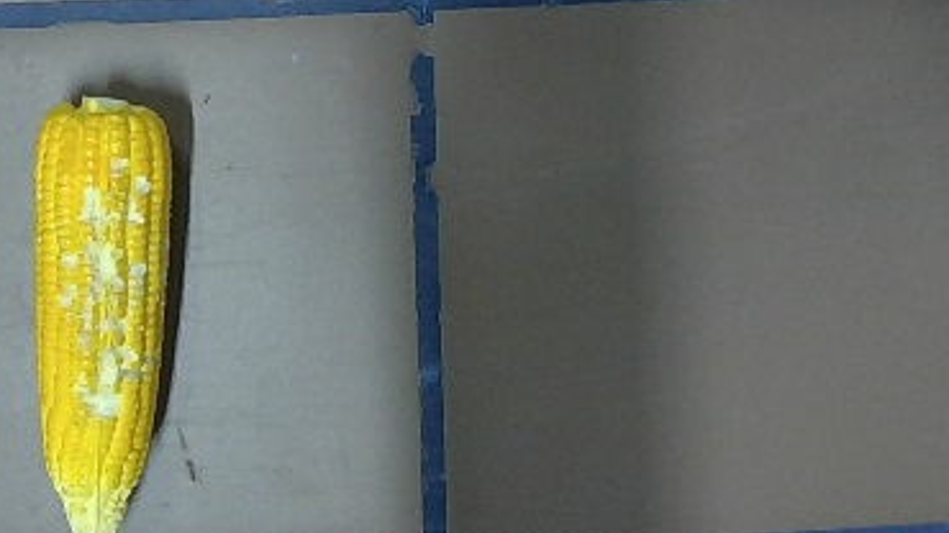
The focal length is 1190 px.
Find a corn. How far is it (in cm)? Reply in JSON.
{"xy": [103, 149], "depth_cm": 43.7}
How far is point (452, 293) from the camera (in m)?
0.492
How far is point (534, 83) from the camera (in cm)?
47.7
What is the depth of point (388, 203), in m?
0.485
